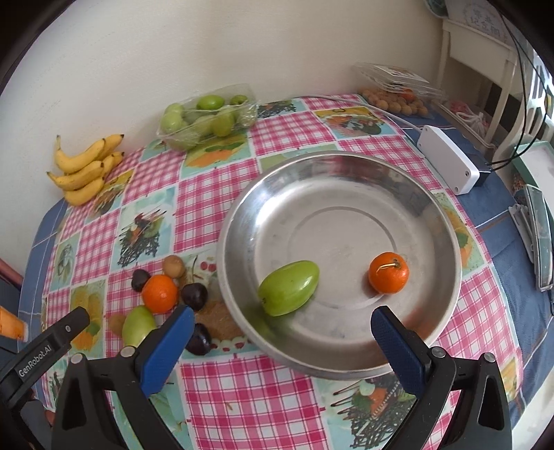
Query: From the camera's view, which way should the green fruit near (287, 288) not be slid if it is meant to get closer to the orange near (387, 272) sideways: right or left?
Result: Left
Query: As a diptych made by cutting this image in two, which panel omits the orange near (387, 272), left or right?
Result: Left
